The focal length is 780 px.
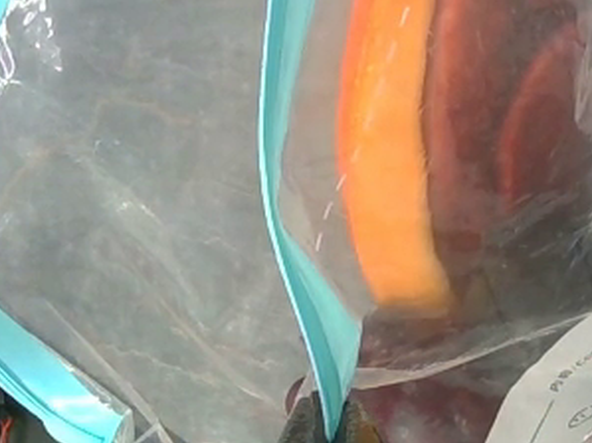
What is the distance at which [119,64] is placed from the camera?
1.561ft

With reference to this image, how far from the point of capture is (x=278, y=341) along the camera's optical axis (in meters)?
0.425

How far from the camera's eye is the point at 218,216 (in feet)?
1.443

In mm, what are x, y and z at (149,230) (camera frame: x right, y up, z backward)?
(-87, -6, -471)

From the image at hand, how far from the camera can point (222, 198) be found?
43.8 cm

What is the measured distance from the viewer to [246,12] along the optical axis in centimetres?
42.6

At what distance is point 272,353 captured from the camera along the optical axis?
42.7 centimetres

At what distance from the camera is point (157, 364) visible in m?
0.475

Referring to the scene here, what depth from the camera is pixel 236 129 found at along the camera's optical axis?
0.430 m

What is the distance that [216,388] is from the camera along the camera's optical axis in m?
0.450

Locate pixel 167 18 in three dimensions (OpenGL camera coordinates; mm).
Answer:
(-72, 113, -455)
